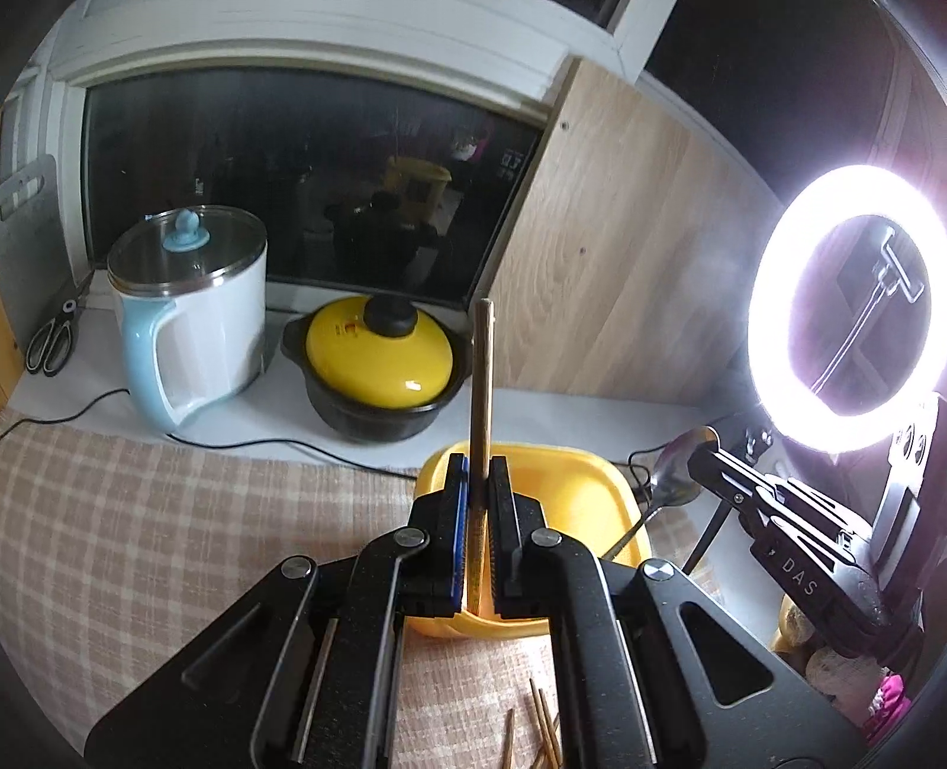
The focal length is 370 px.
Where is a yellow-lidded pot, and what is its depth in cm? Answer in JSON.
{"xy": [379, 351], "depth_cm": 30.5}
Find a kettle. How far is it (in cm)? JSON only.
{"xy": [189, 271], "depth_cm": 21.3}
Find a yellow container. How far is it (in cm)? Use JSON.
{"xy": [586, 500], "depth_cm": 24.4}
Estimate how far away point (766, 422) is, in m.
0.26
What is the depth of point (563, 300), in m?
0.42
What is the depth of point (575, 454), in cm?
23.8
